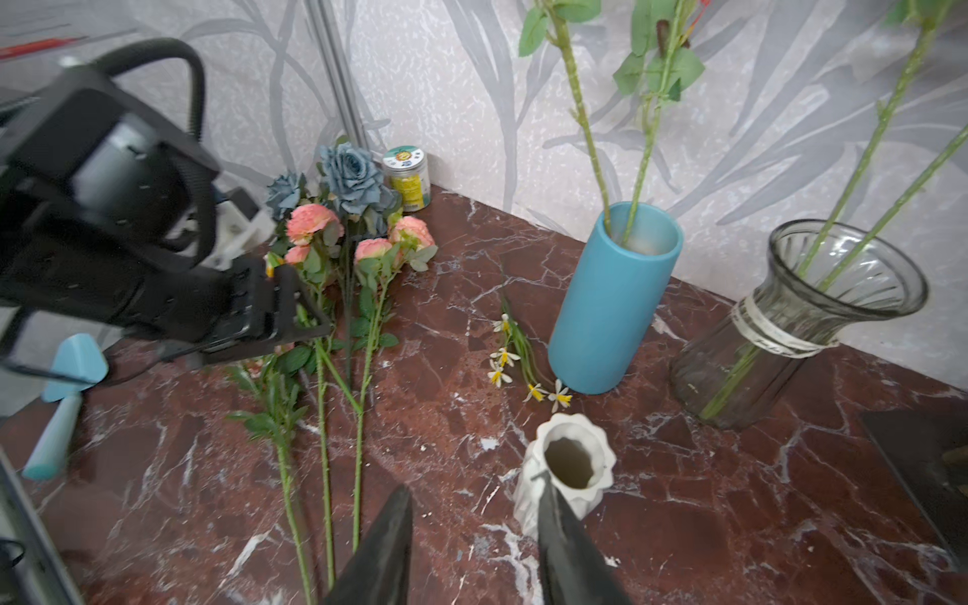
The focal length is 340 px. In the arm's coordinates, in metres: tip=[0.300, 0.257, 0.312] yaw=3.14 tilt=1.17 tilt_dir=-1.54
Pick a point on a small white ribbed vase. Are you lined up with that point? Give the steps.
Small white ribbed vase: at (568, 460)
Spot straight below the gripper: (495, 583)
Error right in the picture ≈ 0.060 m
Error up in the picture ≈ 0.061 m
Picture right, in the arm's axes = (cos(yaw), sin(yaw)) = (cos(3.14), sin(3.14)) = (-1.000, 0.002)
Picture up, in the arm's axes = (-sin(yaw), cos(yaw)) = (-0.002, -1.000)
Move = error right · picture right + error up · picture up = 0.060 · (-1.000, 0.002) + 0.061 · (-0.002, -1.000) = (-0.060, -0.061) m
Goal = tip + move = (0.300, 0.257) + (-0.060, -0.061) = (0.240, 0.196) m
Distance to move = √((-0.060)² + (-0.061)²) = 0.086 m
Lined up (within 0.02 m)? 0.086 ≥ 0.02, so no
